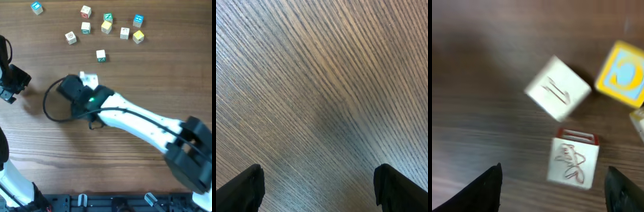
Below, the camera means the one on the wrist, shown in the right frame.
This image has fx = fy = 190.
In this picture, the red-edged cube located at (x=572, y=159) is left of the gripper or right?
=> Right for the red-edged cube located at (x=572, y=159).
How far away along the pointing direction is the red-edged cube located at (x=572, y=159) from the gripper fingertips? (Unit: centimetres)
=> Close to 2.6 centimetres.
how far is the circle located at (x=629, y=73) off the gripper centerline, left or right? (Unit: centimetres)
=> Just about 4.5 centimetres to the right.
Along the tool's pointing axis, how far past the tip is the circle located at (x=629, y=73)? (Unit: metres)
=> The circle located at (x=629, y=73): 0.039 metres.
